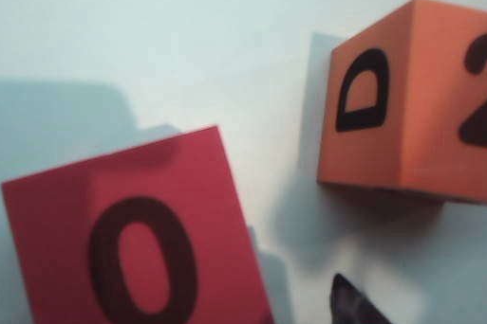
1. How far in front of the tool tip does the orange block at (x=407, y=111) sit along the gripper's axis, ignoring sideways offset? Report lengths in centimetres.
3.3 cm or so.
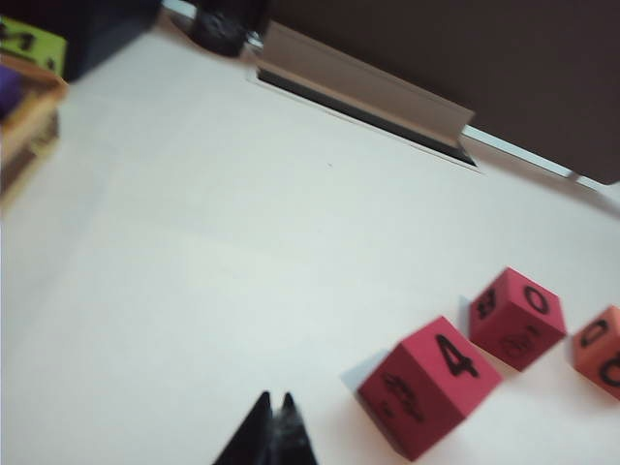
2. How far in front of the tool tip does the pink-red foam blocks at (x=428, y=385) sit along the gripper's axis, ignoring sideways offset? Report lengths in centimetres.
10.1 cm or so.
